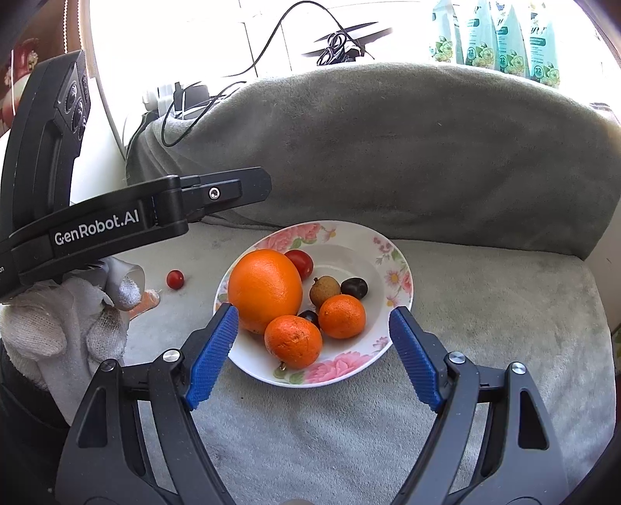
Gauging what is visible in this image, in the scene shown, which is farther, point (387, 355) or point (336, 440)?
point (387, 355)

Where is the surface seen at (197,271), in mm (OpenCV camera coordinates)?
(-154, 35, 294)

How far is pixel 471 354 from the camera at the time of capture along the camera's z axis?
0.15 m

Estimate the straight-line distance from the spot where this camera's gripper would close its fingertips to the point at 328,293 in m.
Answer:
0.07

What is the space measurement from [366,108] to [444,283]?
0.592 ft

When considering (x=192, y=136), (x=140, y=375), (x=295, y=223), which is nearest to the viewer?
(x=140, y=375)

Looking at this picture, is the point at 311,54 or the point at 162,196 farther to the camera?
the point at 311,54

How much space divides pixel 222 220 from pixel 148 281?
0.518ft

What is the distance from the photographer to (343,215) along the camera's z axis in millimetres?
279

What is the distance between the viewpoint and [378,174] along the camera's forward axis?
0.748 feet

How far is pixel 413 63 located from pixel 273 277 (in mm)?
219

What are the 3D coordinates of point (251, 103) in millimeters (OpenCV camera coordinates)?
(-62, -146, 209)

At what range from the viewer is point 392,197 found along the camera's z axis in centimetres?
24.2

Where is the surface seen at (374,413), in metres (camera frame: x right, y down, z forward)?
(0.044, 0.119, 0.134)

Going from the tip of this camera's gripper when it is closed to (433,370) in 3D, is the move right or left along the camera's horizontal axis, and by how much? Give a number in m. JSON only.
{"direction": "right", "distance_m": 0.041}

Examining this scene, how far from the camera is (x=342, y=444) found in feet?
0.40

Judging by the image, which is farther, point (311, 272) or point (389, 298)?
point (311, 272)

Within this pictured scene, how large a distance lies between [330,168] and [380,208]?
0.239ft

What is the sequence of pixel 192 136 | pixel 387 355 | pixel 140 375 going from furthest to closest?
pixel 192 136
pixel 387 355
pixel 140 375

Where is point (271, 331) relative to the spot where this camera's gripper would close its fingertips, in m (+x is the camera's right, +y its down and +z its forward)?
(-0.028, 0.020, 0.021)

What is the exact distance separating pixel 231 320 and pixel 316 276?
14.4 cm

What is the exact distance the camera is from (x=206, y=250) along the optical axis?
1.064ft

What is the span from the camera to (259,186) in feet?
0.40

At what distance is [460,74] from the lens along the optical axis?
0.436 feet

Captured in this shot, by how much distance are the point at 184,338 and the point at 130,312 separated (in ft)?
0.38

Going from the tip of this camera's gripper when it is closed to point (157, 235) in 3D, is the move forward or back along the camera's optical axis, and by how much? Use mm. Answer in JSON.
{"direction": "back", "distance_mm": 65}

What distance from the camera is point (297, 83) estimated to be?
190 mm
